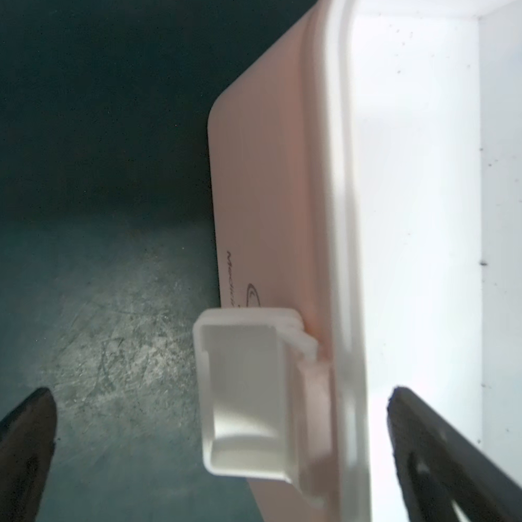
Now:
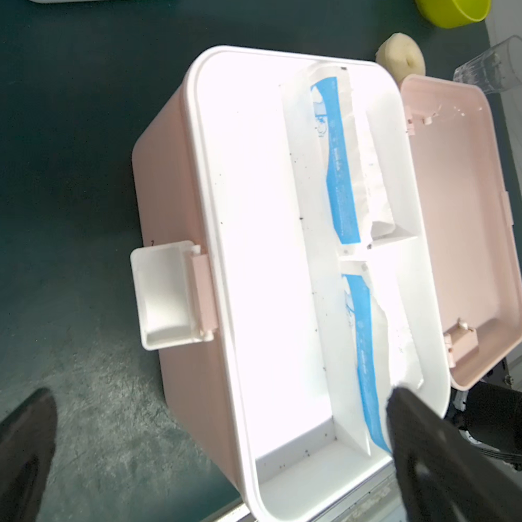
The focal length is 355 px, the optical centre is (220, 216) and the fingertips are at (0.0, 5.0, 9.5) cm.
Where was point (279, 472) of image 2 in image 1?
out of view
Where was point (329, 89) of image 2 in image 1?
out of view
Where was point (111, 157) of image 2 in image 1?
[180, 122]
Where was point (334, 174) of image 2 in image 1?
out of view
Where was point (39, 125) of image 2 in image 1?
[87, 75]
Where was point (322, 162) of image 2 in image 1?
out of view
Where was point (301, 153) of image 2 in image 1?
[511, 151]
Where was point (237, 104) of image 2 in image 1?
[401, 51]
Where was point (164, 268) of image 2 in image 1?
[248, 352]
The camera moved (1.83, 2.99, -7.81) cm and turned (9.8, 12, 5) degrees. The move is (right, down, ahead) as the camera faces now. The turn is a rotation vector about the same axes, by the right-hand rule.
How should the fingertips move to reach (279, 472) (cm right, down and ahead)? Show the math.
Match in image 1: out of view, so can't triangulate
Estimated depth ≈ 19.1 cm
Right of the camera ≈ 3.2 cm
Down from the camera ≈ 12.9 cm
From the fingertips = (right, down, depth) − fingertips = (3.2, 12.9, 19.1) − (0.0, 5.0, 9.5) = (3.2, 7.9, 9.6) cm
Is that point where the fingertips would close? no
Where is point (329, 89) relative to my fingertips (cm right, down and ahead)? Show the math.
Match in image 1: out of view, so can't triangulate
Estimated depth ≈ 19.2 cm
Right of the camera ≈ 5.9 cm
Down from the camera ≈ -6.4 cm
From the fingertips = (right, down, depth) − fingertips = (5.9, -6.4, 19.2) − (0.0, 5.0, 9.5) = (5.9, -11.4, 9.7) cm
Is that point where the fingertips would close? no
